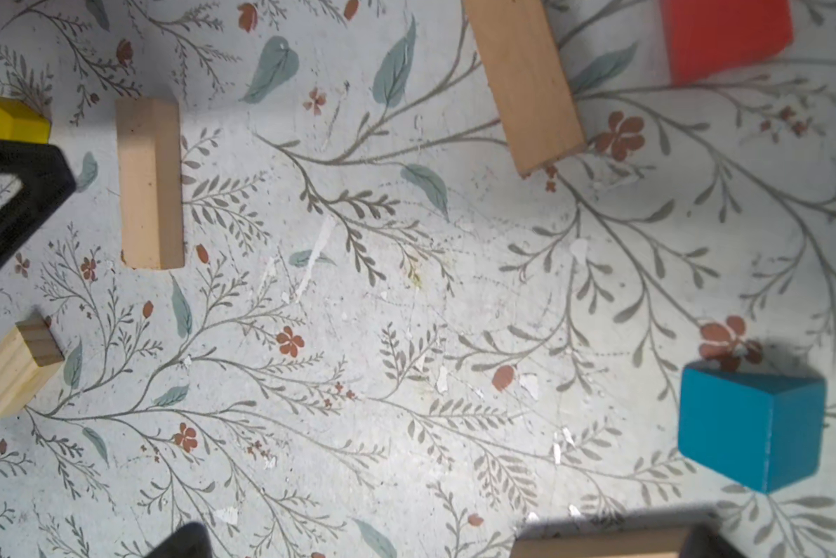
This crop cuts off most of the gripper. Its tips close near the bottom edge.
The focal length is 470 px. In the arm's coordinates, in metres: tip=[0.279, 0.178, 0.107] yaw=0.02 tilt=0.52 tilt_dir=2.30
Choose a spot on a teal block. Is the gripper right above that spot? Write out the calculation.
Teal block: at (753, 420)
Spot straight below the gripper: (528, 395)
Offset right in the image ≈ 0.072 m
Offset up in the image ≈ 0.006 m (measured in the arm's xy plane; from this camera angle, the point appears below the landing spot)
Image right, in the arm's axes = (cos(yaw), sin(yaw)) = (cos(0.02), sin(0.02)) = (1.000, 0.020)
Image up, in the arm's axes = (-sin(yaw), cos(yaw)) = (-0.020, 1.000)
Move = offset right × image right + offset up × image up = 0.072 × (1.000, 0.020) + 0.006 × (-0.020, 1.000) = (0.072, 0.007) m
New position = tip + move = (0.279, 0.178) + (0.072, 0.007) = (0.351, 0.185) m
Length of the move = √(0.072² + 0.007²) = 0.072 m
Lined up (within 0.02 m)? 0.072 ≥ 0.02, so no
